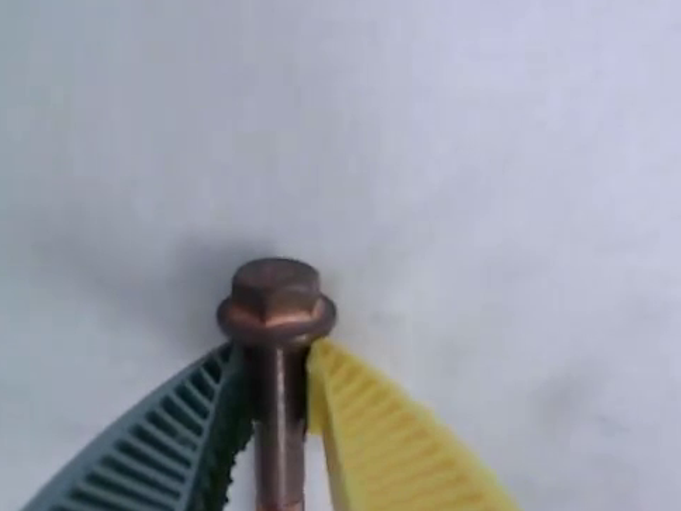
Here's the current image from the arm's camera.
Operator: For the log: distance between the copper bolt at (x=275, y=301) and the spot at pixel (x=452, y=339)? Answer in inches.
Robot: 1.5 inches
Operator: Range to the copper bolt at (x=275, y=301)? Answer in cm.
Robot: 11.3 centimeters
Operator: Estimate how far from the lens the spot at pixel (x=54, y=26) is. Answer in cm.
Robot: 10.7 centimeters
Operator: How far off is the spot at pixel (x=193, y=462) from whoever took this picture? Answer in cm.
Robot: 9.3 centimeters
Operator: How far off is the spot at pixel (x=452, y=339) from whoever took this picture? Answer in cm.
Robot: 13.0 centimeters
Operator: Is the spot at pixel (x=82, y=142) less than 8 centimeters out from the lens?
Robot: no
